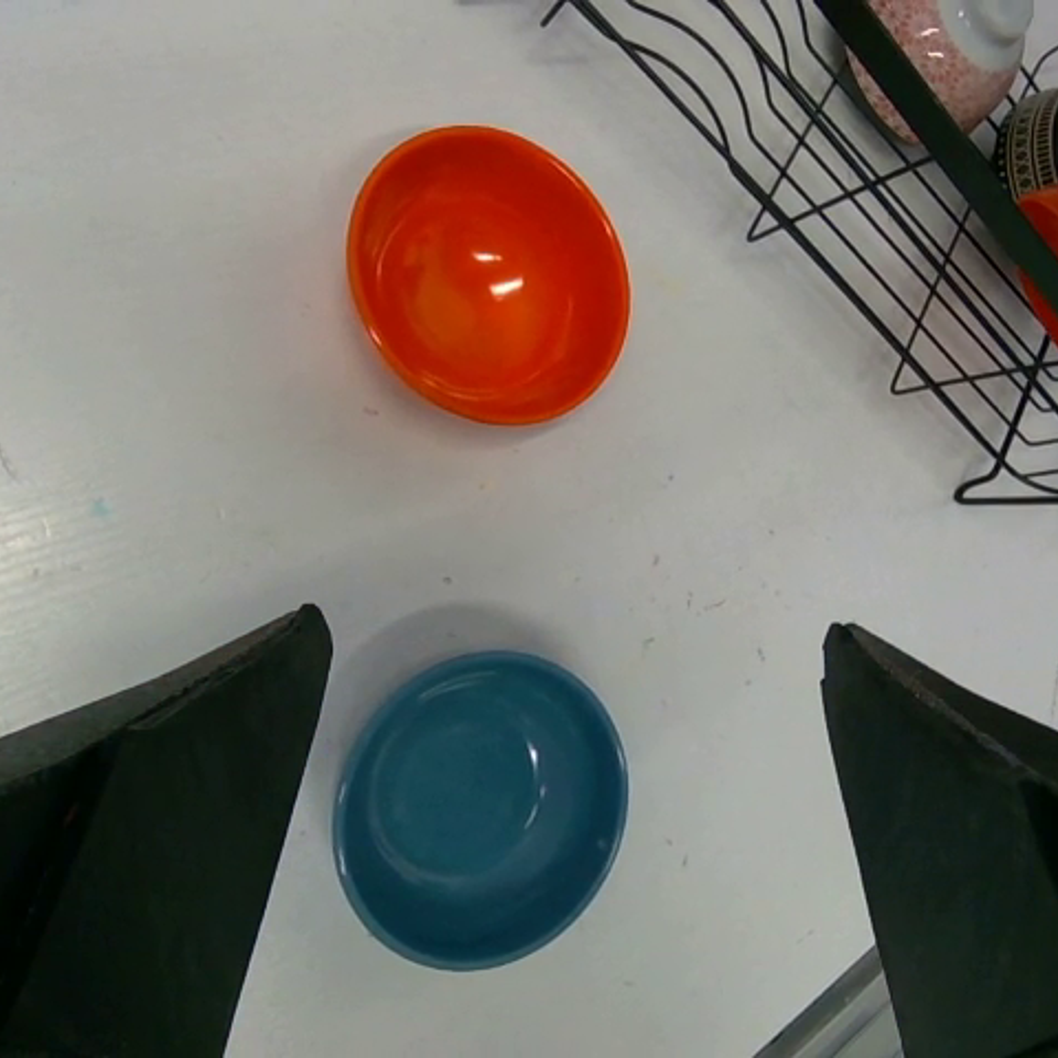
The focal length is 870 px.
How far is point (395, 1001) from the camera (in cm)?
34.0
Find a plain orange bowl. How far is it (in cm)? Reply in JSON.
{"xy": [486, 258], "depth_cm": 34.5}
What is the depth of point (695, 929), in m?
0.41
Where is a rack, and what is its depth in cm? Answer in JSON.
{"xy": [730, 56], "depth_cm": 44.3}
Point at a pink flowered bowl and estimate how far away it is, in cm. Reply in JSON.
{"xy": [959, 42], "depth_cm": 43.9}
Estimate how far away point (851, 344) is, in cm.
48.0
